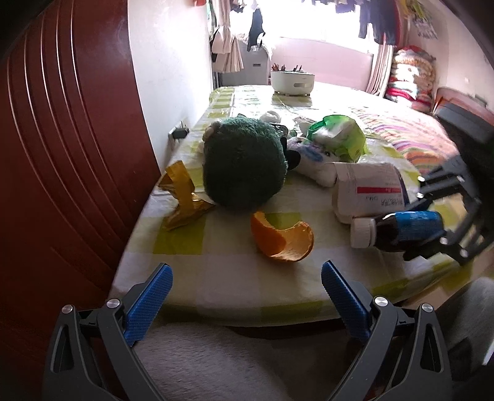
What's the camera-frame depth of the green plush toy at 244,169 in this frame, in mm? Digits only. 178
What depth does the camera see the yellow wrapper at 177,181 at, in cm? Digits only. 17.8
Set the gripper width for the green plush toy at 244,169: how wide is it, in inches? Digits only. 3.4
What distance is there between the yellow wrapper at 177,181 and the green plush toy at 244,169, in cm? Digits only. 6.7
